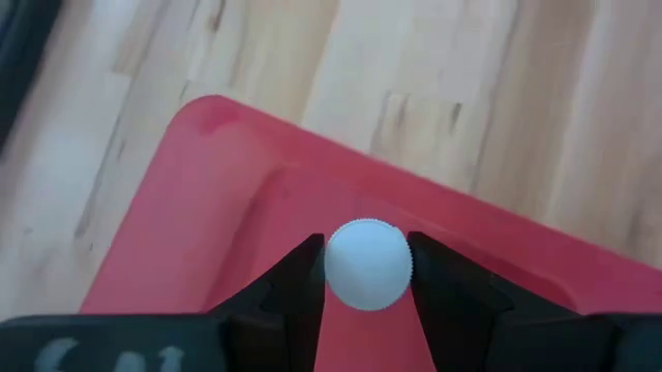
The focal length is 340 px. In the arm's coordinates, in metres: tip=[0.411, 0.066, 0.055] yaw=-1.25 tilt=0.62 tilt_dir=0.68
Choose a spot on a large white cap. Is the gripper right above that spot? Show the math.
Large white cap: at (366, 252)
Going straight down, the gripper lands at: (364, 247)
Offset right in the picture ≈ 0.002 m
Offset up in the picture ≈ -0.003 m
Picture right, in the arm's axes = (cos(yaw), sin(yaw)) = (cos(-1.25), sin(-1.25)) = (0.315, -0.949)
Picture up, in the arm's axes = (-sin(yaw), cos(yaw)) = (0.949, 0.315)
Move = offset right × picture right + offset up × picture up = 0.002 × (0.315, -0.949) + (-0.003) × (0.949, 0.315) = (-0.002, -0.003) m
New position = tip + move = (0.411, 0.066) + (-0.002, -0.003) = (0.409, 0.063) m
Length of the move = √((-0.002)² + (-0.003)²) = 0.004 m
Lined up (within 0.02 m)? 0.004 < 0.02, so yes
